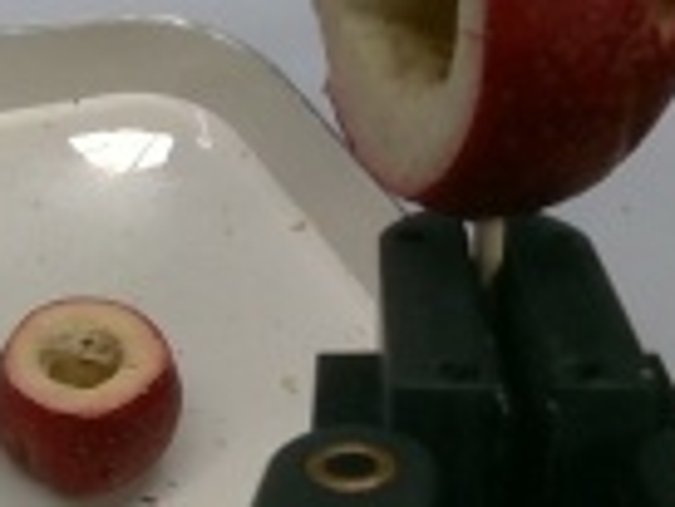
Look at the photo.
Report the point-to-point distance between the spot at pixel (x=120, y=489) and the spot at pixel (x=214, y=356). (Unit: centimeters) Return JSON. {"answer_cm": 3.4}
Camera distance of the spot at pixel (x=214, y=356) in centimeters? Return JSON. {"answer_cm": 20.4}
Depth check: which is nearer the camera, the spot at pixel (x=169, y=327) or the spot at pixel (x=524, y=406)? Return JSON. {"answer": "spot at pixel (x=524, y=406)"}
